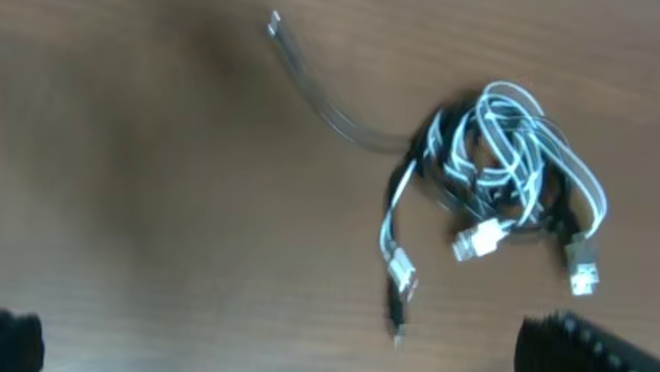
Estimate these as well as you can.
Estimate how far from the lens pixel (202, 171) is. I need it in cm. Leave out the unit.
31.3

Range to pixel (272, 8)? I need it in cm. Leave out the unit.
35.1

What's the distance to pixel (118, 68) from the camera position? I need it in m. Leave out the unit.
0.309

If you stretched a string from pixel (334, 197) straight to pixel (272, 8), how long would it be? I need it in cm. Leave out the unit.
13.6

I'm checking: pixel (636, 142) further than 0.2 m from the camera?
Yes

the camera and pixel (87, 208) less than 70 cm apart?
Yes

